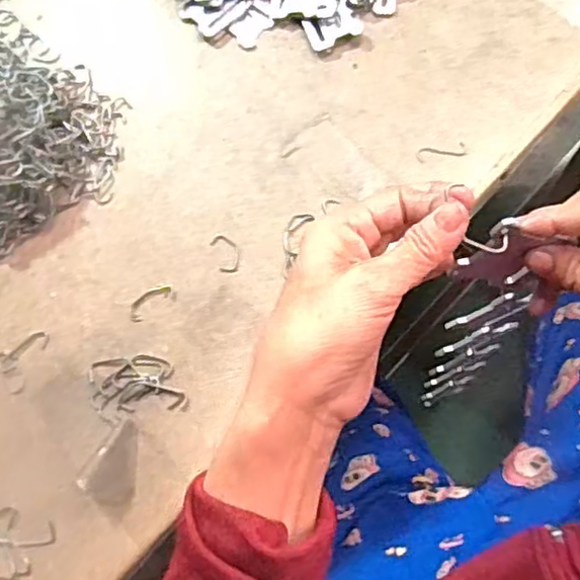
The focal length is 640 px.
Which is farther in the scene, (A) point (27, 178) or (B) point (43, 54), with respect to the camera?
(B) point (43, 54)

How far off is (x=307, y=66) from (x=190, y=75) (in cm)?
9.7

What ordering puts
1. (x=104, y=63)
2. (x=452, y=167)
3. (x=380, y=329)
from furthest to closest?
(x=104, y=63) > (x=452, y=167) > (x=380, y=329)

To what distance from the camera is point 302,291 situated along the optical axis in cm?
27.3

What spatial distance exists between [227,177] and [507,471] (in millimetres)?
346

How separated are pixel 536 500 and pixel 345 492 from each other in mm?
172

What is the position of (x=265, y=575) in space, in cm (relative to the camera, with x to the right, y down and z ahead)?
(-0.8, 11.3, 27.9)

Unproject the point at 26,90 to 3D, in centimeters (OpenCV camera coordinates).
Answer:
(-20.2, -15.6, 50.6)

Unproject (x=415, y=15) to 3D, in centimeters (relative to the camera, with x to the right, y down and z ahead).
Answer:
(10.6, -23.2, 51.2)

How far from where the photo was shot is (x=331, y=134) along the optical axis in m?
0.496

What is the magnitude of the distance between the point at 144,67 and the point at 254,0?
0.359ft

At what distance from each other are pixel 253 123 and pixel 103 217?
0.136 metres

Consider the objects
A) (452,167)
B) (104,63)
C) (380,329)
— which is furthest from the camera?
(104,63)

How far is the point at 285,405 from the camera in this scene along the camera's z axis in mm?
272

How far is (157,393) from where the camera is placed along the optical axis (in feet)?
1.531

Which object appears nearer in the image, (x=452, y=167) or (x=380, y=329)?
(x=380, y=329)

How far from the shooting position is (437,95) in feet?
1.629

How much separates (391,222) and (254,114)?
252mm

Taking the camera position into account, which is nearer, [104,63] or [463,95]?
[463,95]

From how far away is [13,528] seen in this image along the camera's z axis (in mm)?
458

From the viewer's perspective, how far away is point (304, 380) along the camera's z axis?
268 millimetres

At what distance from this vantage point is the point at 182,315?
480 millimetres

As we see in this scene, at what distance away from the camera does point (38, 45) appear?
0.556m
